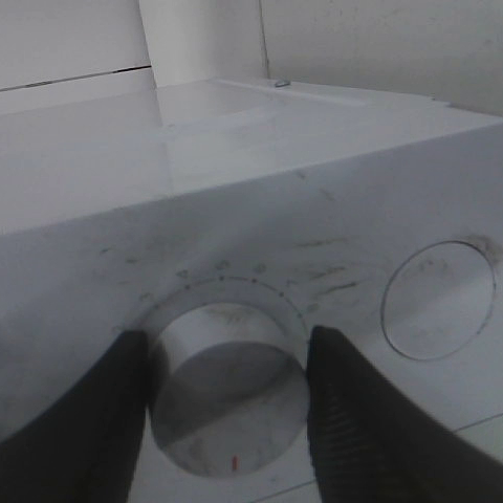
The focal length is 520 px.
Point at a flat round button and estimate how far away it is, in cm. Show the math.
Pixel: (438, 301)
Edges: (393, 346), (483, 256)
Apparent size = √((483 - 393)² + (346 - 256)²) = 127 px
Real size ≈ 3.5 cm
Depth = focal length × real size / apparent size = 520 × 3.5 / 127 = 14.3 cm
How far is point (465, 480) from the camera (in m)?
0.064
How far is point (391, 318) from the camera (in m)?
0.142
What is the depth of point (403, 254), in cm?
13.7
